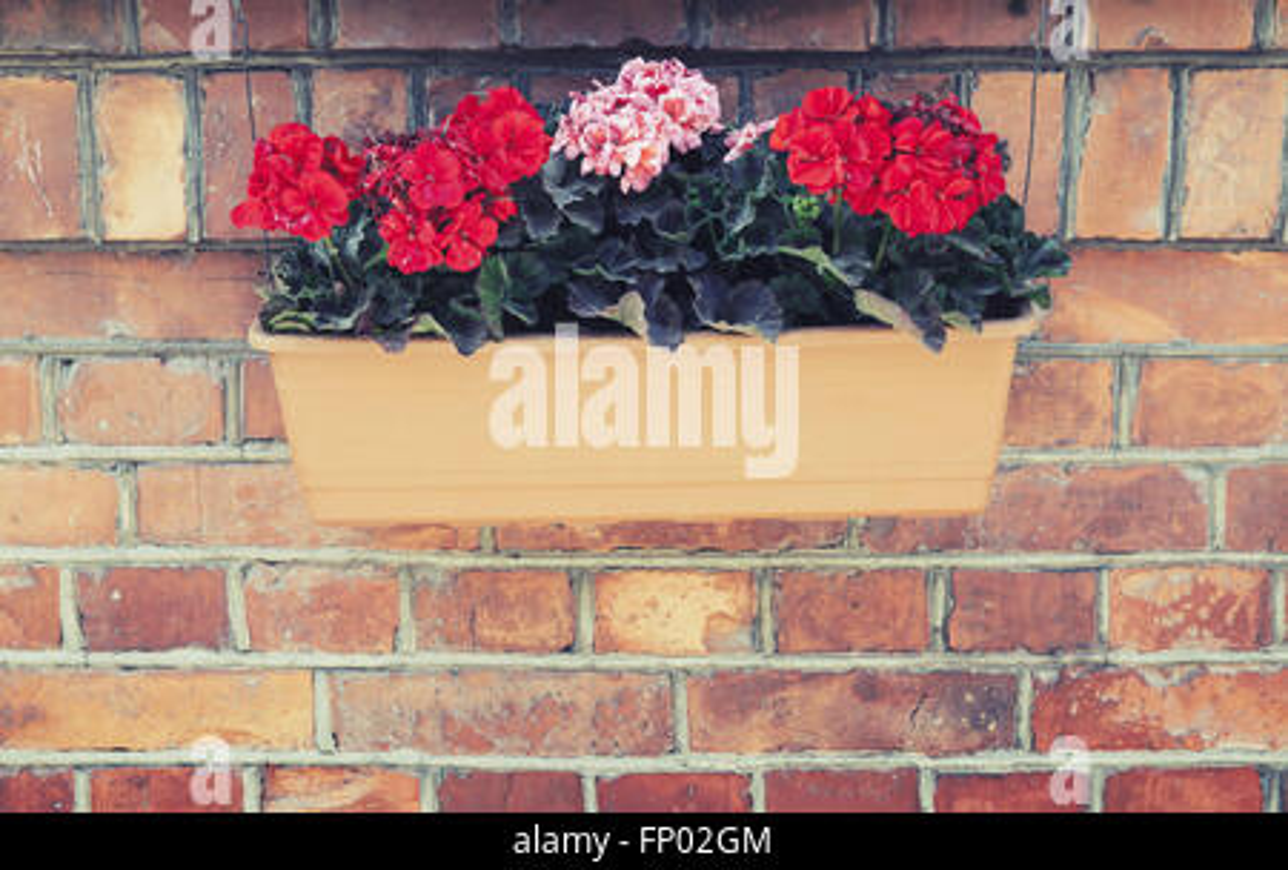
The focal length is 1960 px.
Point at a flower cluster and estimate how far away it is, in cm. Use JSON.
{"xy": [894, 158], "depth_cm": 114.0}
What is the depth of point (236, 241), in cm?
132.6
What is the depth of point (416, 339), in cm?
118.5
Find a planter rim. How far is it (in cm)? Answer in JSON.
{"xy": [699, 339], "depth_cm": 117.5}
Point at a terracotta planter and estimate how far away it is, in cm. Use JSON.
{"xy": [473, 470], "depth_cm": 121.0}
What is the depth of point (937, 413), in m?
1.200
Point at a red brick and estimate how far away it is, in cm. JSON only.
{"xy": [674, 536], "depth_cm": 137.4}
